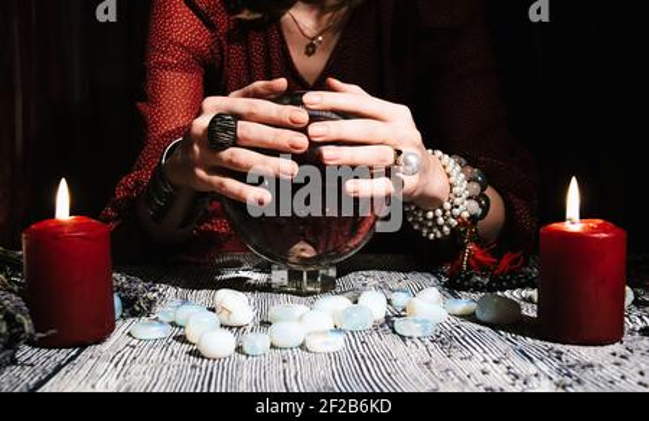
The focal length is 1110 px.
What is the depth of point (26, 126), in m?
1.290
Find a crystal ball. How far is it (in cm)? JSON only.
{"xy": [305, 211], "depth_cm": 82.5}
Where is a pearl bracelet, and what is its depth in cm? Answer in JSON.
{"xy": [456, 204], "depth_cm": 96.7}
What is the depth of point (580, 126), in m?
1.266
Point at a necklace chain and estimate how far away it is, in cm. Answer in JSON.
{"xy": [318, 36], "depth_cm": 116.1}
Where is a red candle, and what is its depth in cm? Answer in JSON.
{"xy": [69, 278], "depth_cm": 75.8}
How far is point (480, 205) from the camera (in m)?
0.993
